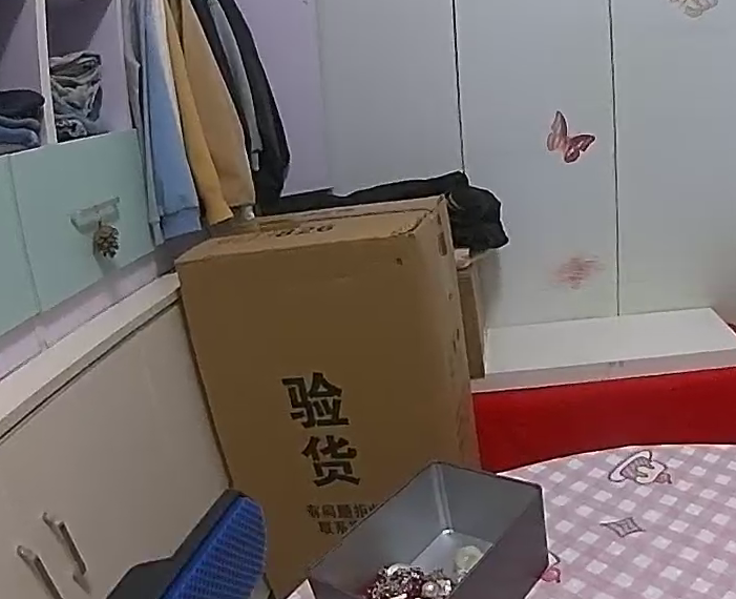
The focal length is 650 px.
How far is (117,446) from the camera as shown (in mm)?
899

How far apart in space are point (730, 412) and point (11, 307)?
1.459m

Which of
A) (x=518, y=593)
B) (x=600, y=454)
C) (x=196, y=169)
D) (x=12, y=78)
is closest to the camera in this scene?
(x=518, y=593)

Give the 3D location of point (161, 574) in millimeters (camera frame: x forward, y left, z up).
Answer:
(89, 33, -40)

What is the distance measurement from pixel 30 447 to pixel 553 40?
1427 mm

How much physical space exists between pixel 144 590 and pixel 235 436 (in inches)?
43.98

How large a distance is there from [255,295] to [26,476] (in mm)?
481

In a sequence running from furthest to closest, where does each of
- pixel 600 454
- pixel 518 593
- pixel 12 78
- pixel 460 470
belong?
pixel 12 78 > pixel 600 454 > pixel 460 470 > pixel 518 593

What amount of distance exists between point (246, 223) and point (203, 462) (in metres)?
0.499

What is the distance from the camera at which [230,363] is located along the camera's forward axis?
1.112 m

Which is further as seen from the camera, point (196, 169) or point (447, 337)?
point (196, 169)

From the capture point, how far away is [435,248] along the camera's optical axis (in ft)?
3.564

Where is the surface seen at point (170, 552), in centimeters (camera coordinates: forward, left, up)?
(97.8, 34.2, -40.0)

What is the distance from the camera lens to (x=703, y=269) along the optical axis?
1.584 metres

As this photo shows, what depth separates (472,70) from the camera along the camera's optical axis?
1557 mm

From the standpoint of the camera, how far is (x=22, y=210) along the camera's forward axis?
0.865 meters

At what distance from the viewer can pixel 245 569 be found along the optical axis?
0.348 ft

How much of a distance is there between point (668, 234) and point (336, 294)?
1016 millimetres

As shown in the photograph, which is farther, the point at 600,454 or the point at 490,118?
the point at 490,118

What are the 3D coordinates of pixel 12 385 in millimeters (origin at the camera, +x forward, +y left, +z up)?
(789, 496, -108)

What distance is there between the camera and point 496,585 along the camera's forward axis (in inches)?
14.22

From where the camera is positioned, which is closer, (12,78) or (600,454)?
(600,454)

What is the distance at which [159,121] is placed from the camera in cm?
115.1
